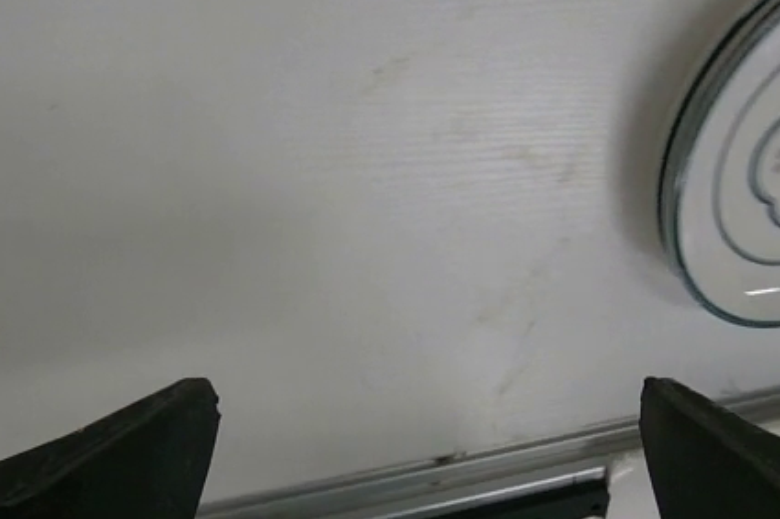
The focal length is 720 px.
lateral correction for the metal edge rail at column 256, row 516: Left: 9.7 centimetres
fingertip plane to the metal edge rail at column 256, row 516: 7.5 centimetres
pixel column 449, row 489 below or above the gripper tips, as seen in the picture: Below
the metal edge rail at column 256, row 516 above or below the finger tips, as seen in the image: Below
